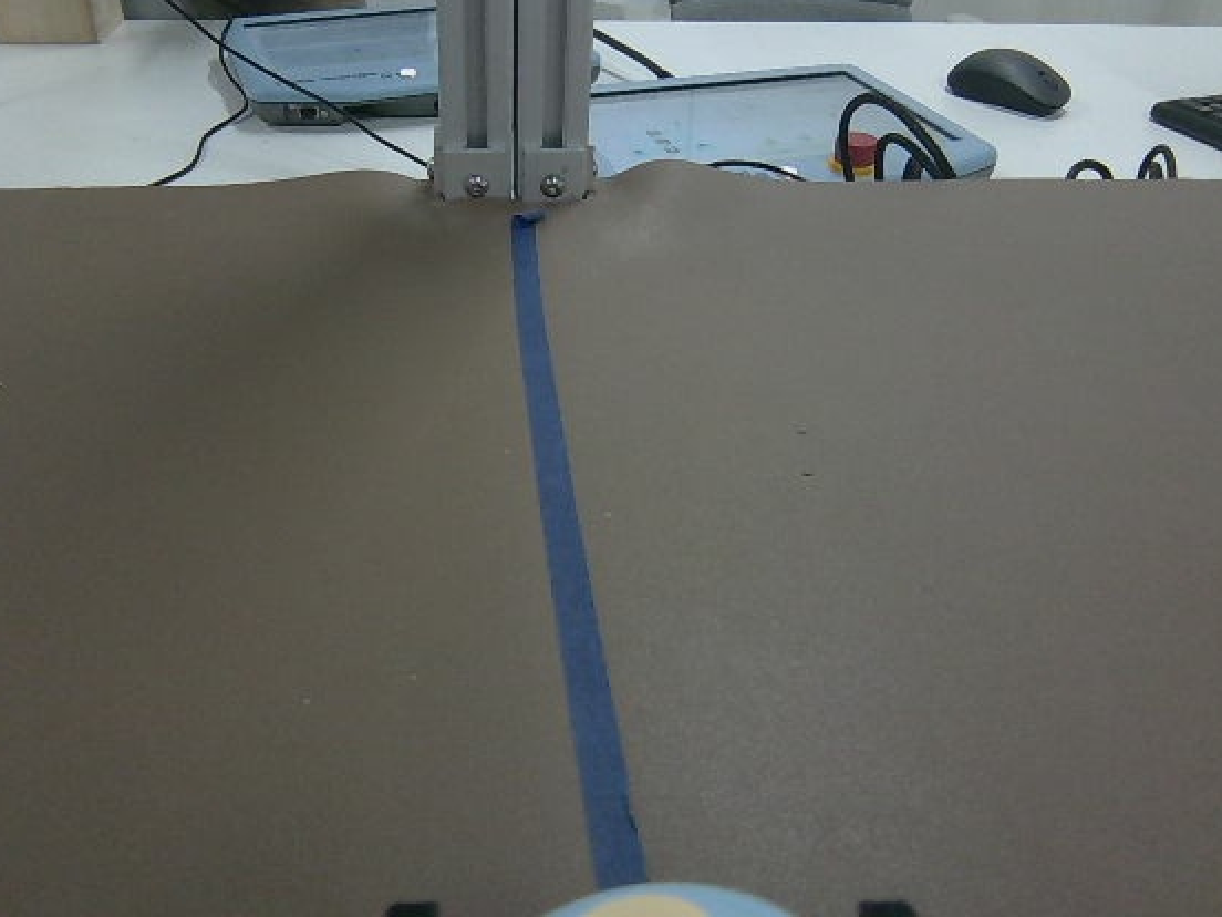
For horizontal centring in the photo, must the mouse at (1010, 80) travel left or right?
left
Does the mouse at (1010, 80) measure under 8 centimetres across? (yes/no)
yes
